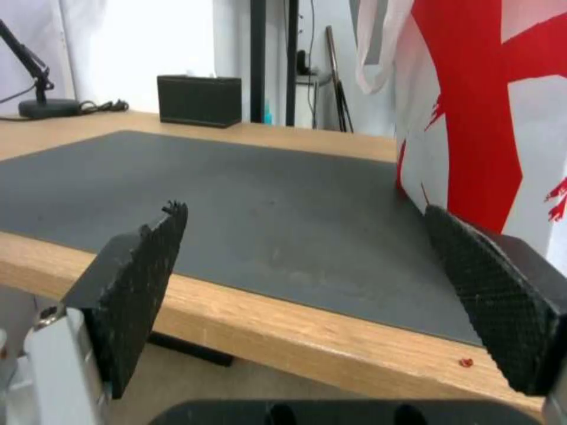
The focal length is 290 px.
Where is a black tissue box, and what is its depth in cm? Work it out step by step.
Position in the image: (194, 101)
Opposite edges: (159, 99), (241, 103)
Apparent span = √((241 - 159)² + (103 - 99)²) = 82 px
Real span ≈ 22.8 cm
Depth = focal length · real span / apparent span = 290 · 22.8 / 82 = 80.6 cm
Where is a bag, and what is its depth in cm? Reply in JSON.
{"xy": [481, 71], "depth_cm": 20.8}
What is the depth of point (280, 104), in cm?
155.8
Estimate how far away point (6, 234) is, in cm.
31.4
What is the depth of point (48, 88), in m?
0.837
